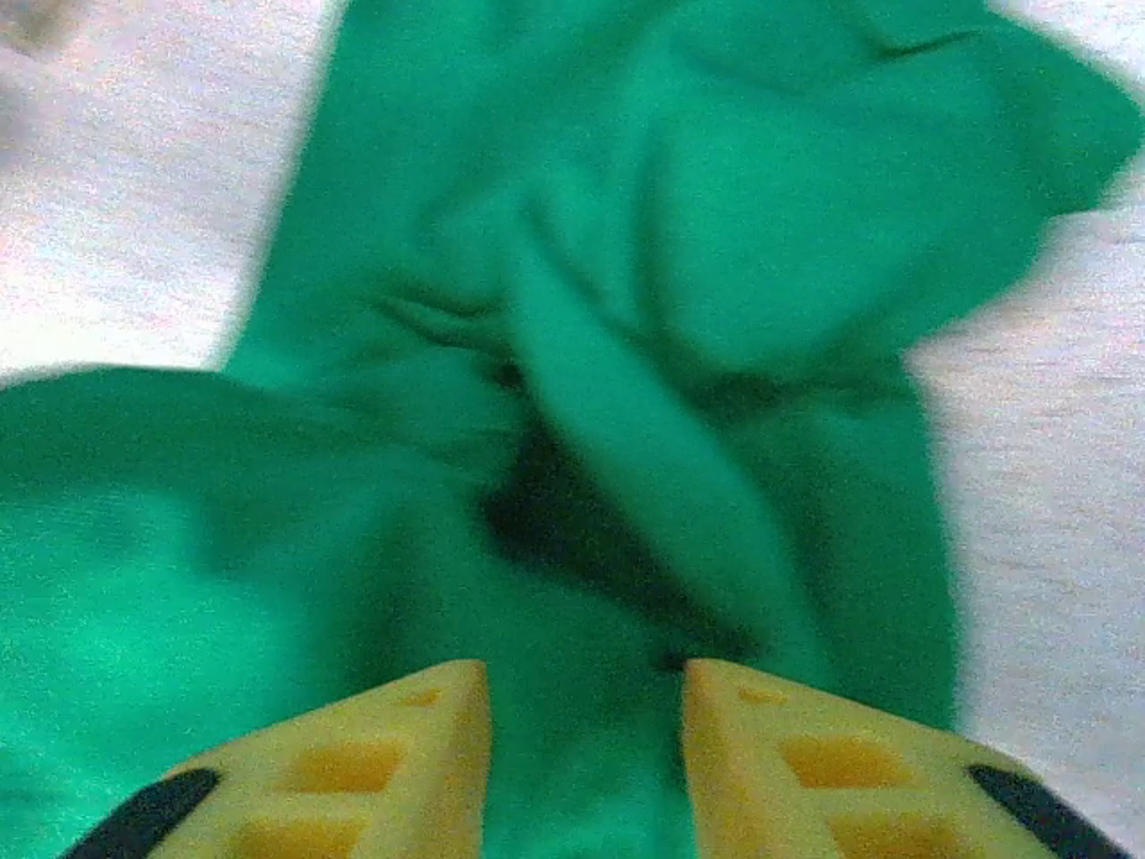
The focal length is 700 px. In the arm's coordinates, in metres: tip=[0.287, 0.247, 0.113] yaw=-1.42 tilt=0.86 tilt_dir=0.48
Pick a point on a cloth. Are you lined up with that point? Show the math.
Cloth: at (562, 412)
Going straight down, the gripper lands at: (676, 693)
Error right in the image ≈ -0.018 m
Error up in the image ≈ 0.057 m
Image right, in the arm's axes = (cos(yaw), sin(yaw)) = (cos(-1.42), sin(-1.42)) = (0.150, -0.989)
Image up, in the arm's axes = (-sin(yaw), cos(yaw)) = (0.989, 0.150)
Move = error right × image right + error up × image up = -0.018 × (0.150, -0.989) + 0.057 × (0.989, 0.150) = (0.054, 0.026) m
New position = tip + move = (0.287, 0.247) + (0.054, 0.026) = (0.341, 0.273) m
Length of the move = √(0.054² + 0.026²) = 0.060 m
Lined up (within 0.02 m)? 0.060 ≥ 0.02, so no
